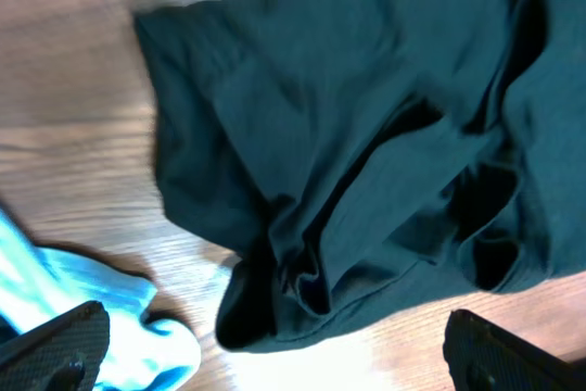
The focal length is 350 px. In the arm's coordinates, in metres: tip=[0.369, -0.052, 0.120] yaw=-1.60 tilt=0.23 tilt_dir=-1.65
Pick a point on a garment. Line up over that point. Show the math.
Garment: at (33, 280)
Spot straight below the gripper: (230, 166)
Error right in the image ≈ -0.116 m
Error up in the image ≈ -0.063 m
Image right, in the arm's axes = (cos(yaw), sin(yaw)) = (cos(-1.60), sin(-1.60)) = (-0.029, -1.000)
Image up, in the arm's axes = (-sin(yaw), cos(yaw)) = (1.000, -0.029)
Move = error right × image right + error up × image up = -0.116 × (-0.029, -1.000) + (-0.063) × (1.000, -0.029) = (-0.060, 0.118) m
Target = tip + move = (0.369, -0.052) + (-0.060, 0.118) = (0.309, 0.066) m
Length of the move = √((-0.060)² + 0.118²) = 0.132 m
Lined up before moving (within 0.02 m)? 0.132 ≥ 0.02, so no
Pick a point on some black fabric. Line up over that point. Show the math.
Black fabric: at (392, 136)
Spot straight below the gripper: (230, 166)
Error right in the image ≈ 0.086 m
Error up in the image ≈ 0.018 m
Image right, in the arm's axes = (cos(yaw), sin(yaw)) = (cos(-1.60), sin(-1.60)) = (-0.029, -1.000)
Image up, in the arm's axes = (-sin(yaw), cos(yaw)) = (1.000, -0.029)
Move = error right × image right + error up × image up = 0.086 × (-0.029, -1.000) + 0.018 × (1.000, -0.029) = (0.016, -0.087) m
Target = tip + move = (0.369, -0.052) + (0.016, -0.087) = (0.385, -0.139) m
Length of the move = √(0.016² + (-0.087)²) = 0.088 m
Lined up before moving (within 0.02 m)? 0.088 ≥ 0.02, so no
